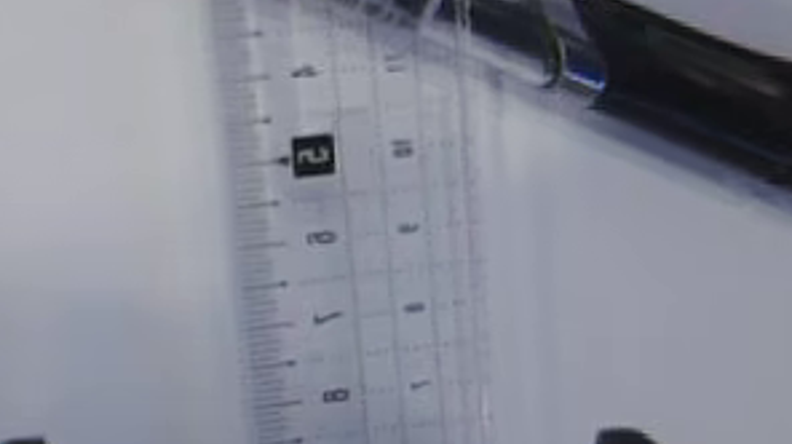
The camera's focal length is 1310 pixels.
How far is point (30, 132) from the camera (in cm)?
16.5
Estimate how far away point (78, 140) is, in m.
0.165
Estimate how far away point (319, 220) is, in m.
0.159
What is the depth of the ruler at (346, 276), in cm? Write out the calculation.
Real span ≈ 3.0 cm
Endpoints: (238, 285), (481, 265)
Span in the image = √((481 − 238)² + (285 − 265)²) = 244 px
Depth = focal length × real span / span in the image = 1310 × 3.0 / 244 = 16.1 cm
